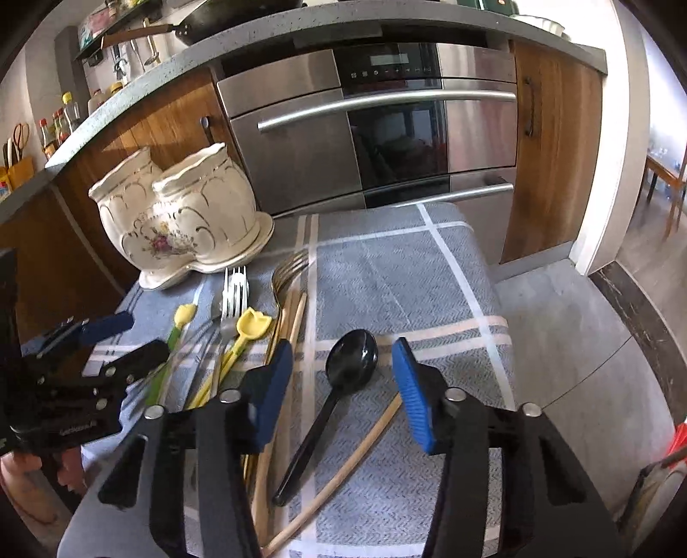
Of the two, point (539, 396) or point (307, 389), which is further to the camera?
point (539, 396)

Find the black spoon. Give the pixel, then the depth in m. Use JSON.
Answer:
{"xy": [343, 373], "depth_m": 0.148}

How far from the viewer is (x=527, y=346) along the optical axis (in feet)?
2.019

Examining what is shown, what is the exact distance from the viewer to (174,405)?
15.8 cm

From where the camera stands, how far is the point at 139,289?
28.7 centimetres

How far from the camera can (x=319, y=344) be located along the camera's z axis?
0.177 metres

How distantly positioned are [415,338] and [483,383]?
54mm

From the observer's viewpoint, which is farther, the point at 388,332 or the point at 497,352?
the point at 388,332

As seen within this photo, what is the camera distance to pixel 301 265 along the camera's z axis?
9.56 inches

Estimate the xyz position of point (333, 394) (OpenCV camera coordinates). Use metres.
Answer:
(-0.004, 0.065, 0.143)

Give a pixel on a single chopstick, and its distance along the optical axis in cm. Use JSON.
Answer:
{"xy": [343, 468], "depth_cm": 11.3}

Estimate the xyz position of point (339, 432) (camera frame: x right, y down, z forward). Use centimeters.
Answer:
(0.0, 8.4, 13.1)

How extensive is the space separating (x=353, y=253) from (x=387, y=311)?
7.2 centimetres

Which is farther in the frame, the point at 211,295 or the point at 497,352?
the point at 211,295

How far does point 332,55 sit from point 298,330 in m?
0.430

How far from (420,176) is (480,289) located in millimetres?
395

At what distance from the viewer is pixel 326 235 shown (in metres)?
0.267

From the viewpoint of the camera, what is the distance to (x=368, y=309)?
0.624ft

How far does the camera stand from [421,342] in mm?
161
